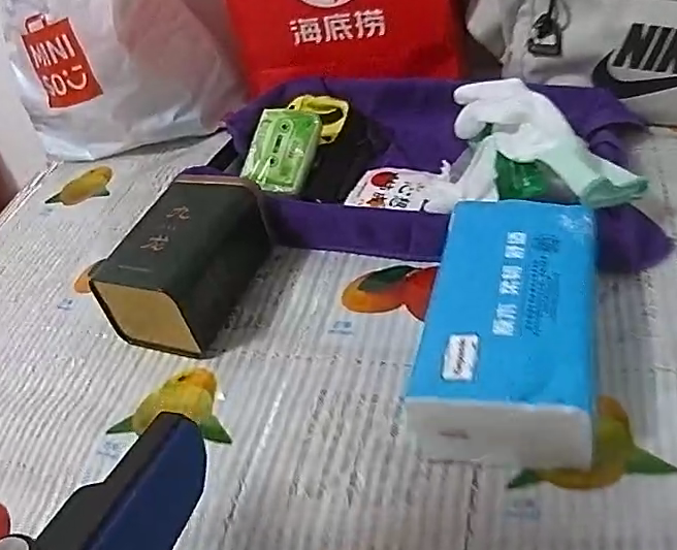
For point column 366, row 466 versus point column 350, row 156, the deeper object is point column 350, row 156.
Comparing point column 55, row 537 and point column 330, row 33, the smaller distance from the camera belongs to point column 55, row 537.
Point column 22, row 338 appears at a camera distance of 19in.
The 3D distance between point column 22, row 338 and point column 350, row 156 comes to 13in.
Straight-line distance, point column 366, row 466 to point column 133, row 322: 8in.
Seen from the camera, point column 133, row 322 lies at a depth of 17in.
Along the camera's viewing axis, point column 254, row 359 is 16in out.
